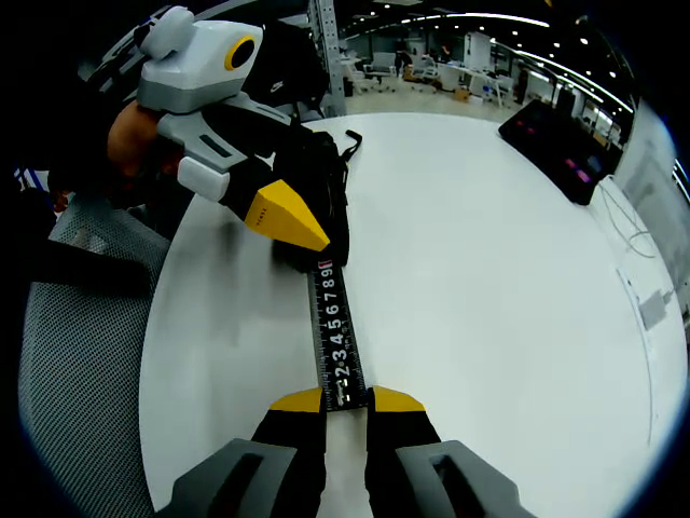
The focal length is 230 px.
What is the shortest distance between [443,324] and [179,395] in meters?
0.210

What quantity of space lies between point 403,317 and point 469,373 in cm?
6.0

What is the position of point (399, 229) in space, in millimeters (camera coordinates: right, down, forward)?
(45, -40, 192)

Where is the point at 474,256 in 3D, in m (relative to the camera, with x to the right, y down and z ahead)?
(0.106, -0.016, 0.168)

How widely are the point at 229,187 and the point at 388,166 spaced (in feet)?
0.642

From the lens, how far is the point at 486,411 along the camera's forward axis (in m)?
0.107

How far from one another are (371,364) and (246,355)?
0.089 meters

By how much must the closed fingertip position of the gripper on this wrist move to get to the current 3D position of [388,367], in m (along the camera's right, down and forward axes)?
(0.022, -0.005, 0.007)

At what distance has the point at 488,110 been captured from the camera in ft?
7.565

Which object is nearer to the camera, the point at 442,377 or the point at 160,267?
the point at 442,377

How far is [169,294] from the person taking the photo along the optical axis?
185 mm

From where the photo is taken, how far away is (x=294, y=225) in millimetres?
121

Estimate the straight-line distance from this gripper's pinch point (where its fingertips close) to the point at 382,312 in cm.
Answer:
5.0

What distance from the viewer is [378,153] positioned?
265mm

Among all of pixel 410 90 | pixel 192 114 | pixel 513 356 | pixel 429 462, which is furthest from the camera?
pixel 410 90

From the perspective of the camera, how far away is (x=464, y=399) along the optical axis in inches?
4.50

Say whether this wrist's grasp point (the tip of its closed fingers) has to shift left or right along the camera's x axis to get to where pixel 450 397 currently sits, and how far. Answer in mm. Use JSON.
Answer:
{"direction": "right", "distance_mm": 60}

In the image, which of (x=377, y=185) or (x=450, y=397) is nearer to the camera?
(x=450, y=397)

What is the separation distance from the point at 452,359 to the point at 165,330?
0.242m

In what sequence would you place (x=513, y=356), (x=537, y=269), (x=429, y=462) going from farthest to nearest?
(x=537, y=269), (x=513, y=356), (x=429, y=462)

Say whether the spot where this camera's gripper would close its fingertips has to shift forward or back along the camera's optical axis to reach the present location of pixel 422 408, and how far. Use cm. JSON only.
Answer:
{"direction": "back", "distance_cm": 4.5}

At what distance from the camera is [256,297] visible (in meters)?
0.173

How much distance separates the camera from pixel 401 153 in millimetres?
260

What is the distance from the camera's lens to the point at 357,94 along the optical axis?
106.84 inches

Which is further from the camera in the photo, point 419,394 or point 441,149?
point 441,149

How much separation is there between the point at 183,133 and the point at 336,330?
14.8 centimetres

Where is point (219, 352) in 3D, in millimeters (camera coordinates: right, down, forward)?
(-98, 59, 149)
